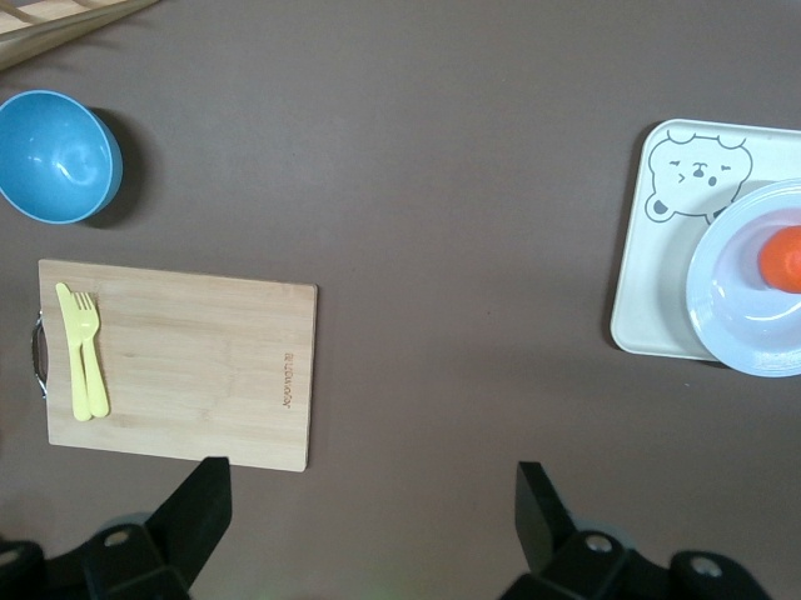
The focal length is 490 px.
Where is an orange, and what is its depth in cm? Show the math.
Position in the image: (780, 256)
Edge pixels: (779, 231), (779, 288)
Apparent size = 288 - 231 = 57 px
Real size ~ 6.3 cm
Distance from the camera = focal length * real size / apparent size = 490 * 6.3 / 57 = 54.2 cm
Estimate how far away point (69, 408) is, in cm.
60.2
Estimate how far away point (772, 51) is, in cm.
51.9
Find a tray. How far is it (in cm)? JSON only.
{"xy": [698, 165], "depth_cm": 54.1}
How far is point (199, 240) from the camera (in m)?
0.57
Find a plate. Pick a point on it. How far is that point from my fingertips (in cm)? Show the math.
Where the fingertips would meet: at (373, 488), depth ~ 16.4 cm
Plate: at (746, 321), depth ~ 57.1 cm
Forward = object depth - fingertip depth = 57.1 - 16.4 = 40.7 cm
Right of the fingertips ~ 41.7 cm
Down from the fingertips ~ -4.3 cm
Straight-line distance = sqrt(forward**2 + right**2 + down**2) = sqrt(40.7**2 + 41.7**2 + (-4.3)**2) = 58.4 cm
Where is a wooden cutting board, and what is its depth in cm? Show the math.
Position in the image: (207, 355)
Edge pixels: (49, 352), (310, 379)
Apparent size = sqrt((310 - 49)**2 + (379 - 352)**2) = 262 px
Real size ~ 32.4 cm
Distance from the camera = focal length * real size / apparent size = 490 * 32.4 / 262 = 60.6 cm
